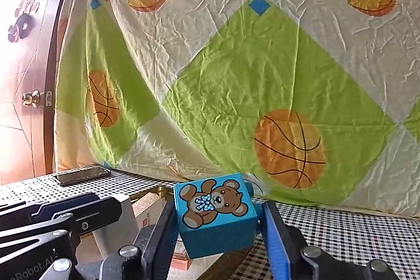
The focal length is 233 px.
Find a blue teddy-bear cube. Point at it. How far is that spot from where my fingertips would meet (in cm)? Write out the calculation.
Where the fingertips would meet: at (220, 210), depth ≈ 12.9 cm
Blue teddy-bear cube: at (216, 214), depth ≈ 10.6 cm
Ahead = object depth - fingertip depth = 10.6 - 12.9 = -2.3 cm
Right of the fingertips ≈ -0.2 cm
Down from the fingertips ≈ -0.5 cm
Total distance = sqrt(ahead^2 + right^2 + down^2) = sqrt((-2.3)^2 + (-0.2)^2 + (-0.5)^2) = 2.4 cm
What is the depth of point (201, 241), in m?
0.105
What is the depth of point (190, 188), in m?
0.119
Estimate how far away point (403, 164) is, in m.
0.380
